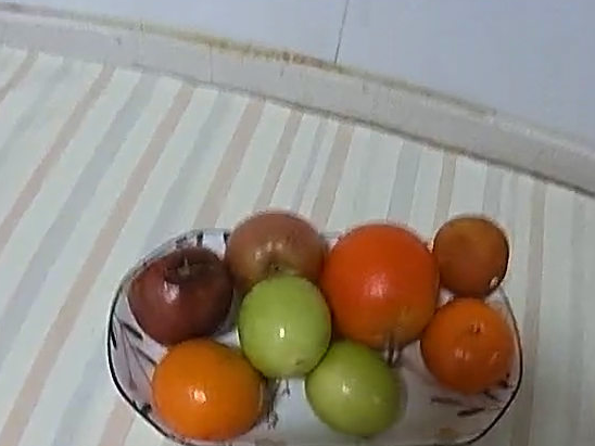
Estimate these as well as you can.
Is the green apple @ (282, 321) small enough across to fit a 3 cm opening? no
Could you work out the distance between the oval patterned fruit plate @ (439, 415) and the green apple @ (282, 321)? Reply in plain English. Straight-line distance, the oval patterned fruit plate @ (439, 415) to the green apple @ (282, 321): 13.2 cm.
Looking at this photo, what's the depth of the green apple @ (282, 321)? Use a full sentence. From the lens, the green apple @ (282, 321) is about 36.8 cm away.
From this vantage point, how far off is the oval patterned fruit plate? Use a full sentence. The camera sees the oval patterned fruit plate at a depth of 41.3 cm.
